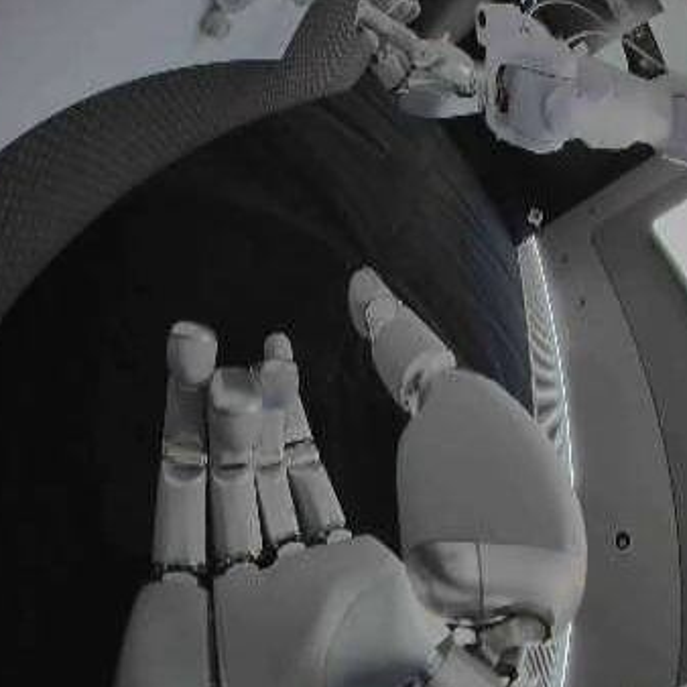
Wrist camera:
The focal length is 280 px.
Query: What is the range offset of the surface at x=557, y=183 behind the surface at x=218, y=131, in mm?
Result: 1960
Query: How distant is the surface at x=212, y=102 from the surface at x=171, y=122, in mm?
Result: 60
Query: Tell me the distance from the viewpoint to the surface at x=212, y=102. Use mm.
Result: 254
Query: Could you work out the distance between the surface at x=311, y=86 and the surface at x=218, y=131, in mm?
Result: 242
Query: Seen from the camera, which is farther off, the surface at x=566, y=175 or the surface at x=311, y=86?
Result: surface at x=566, y=175
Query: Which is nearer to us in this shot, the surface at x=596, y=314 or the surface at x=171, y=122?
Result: surface at x=171, y=122
